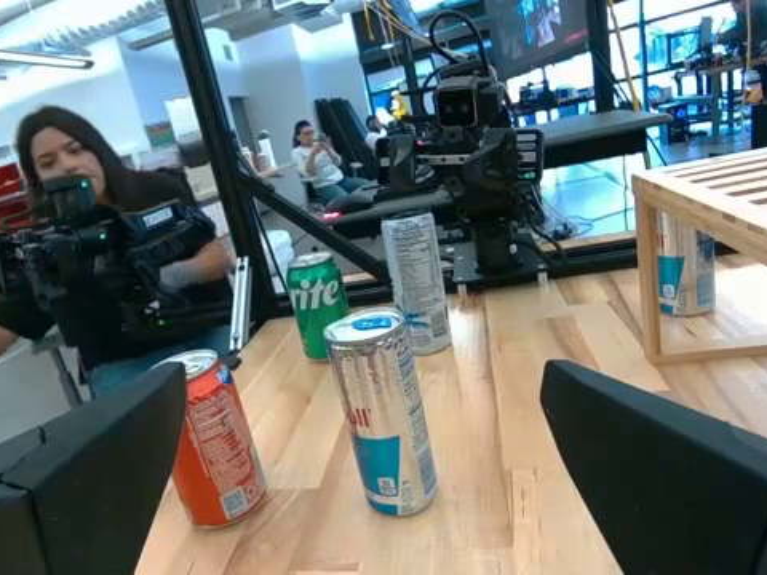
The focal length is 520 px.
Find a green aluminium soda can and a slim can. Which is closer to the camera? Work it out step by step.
Green aluminium soda can: at (317, 294), depth ≈ 59.5 cm
Slim can: at (366, 337), depth ≈ 31.5 cm
Comparison: 31.5 < 59.5
Closer to the camera: slim can
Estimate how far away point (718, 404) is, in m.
0.39
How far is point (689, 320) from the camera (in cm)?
51.4
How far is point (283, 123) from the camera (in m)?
4.83
